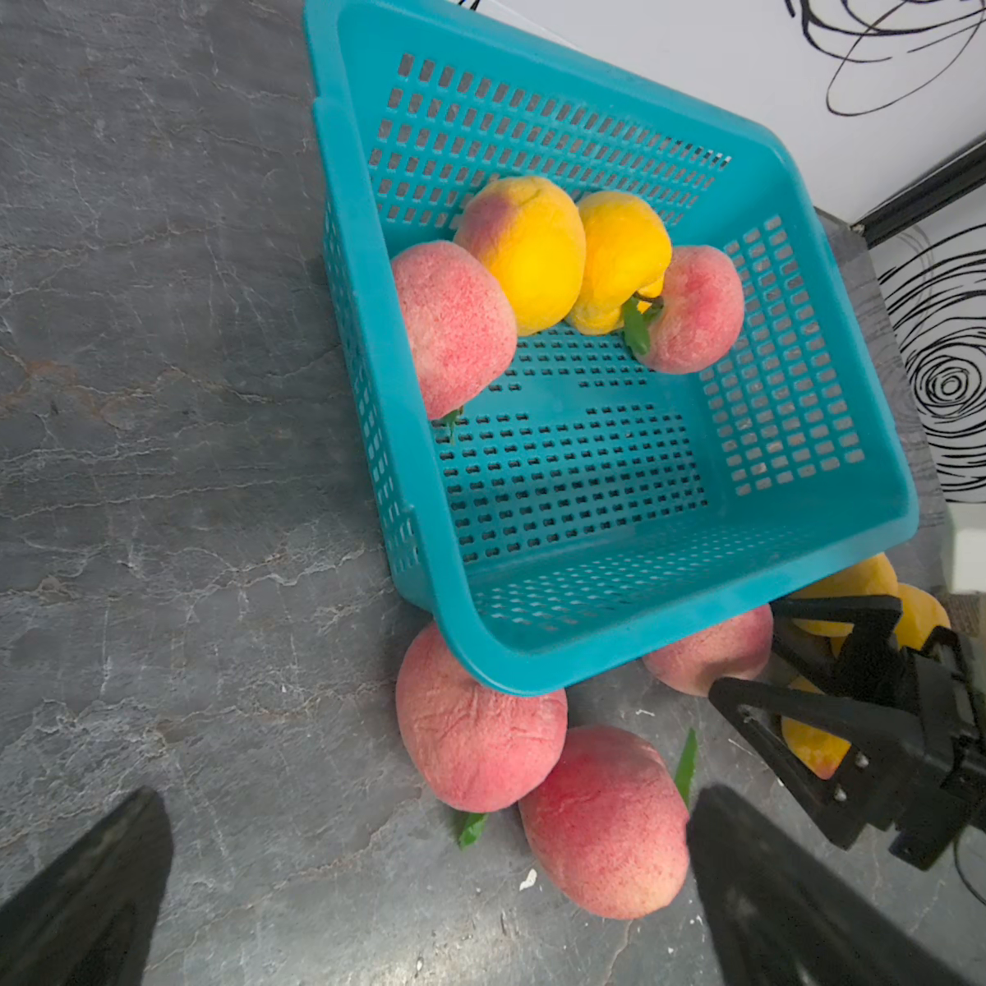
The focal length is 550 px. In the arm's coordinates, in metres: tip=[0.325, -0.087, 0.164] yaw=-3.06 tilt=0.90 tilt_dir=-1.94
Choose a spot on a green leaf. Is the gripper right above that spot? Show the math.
Green leaf: pixel (688, 754)
Where the gripper would land: (243, 740)
Gap right in the image ≈ 0.193 m
Gap up in the image ≈ -0.009 m
Image right, in the arm's axes = (cos(yaw), sin(yaw)) = (cos(-3.06), sin(-3.06)) = (-0.997, -0.082)
Image up, in the arm's axes = (-sin(yaw), cos(yaw)) = (0.082, -0.997)
Move = gap right · image right + gap up · image up = 0.193 · (-0.997, -0.082) + (-0.009) · (0.082, -0.997) = (-0.193, -0.007) m
Goal = tip + move = (0.325, -0.087) + (-0.193, -0.007) = (0.132, -0.094) m
Distance to move = √((-0.193)² + (-0.007)²) = 0.193 m
Lined up (within 0.02 m)? 0.193 ≥ 0.02, so no
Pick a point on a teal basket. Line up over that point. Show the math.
Teal basket: pixel (627, 501)
Where the gripper would land: (243, 740)
Gap right in the image ≈ 0.232 m
Gap up in the image ≈ 0.129 m
Image right, in the arm's axes = (cos(yaw), sin(yaw)) = (cos(-3.06), sin(-3.06)) = (-0.997, -0.082)
Image up, in the arm's axes = (-sin(yaw), cos(yaw)) = (0.082, -0.997)
Move = gap right · image right + gap up · image up = 0.232 · (-0.997, -0.082) + 0.129 · (0.082, -0.997) = (-0.221, -0.148) m
Goal = tip + move = (0.325, -0.087) + (-0.221, -0.148) = (0.104, -0.235) m
Distance to move = √((-0.221)² + (-0.148)²) = 0.266 m
Lined up before moving (within 0.02 m)? 0.266 ≥ 0.02, so no
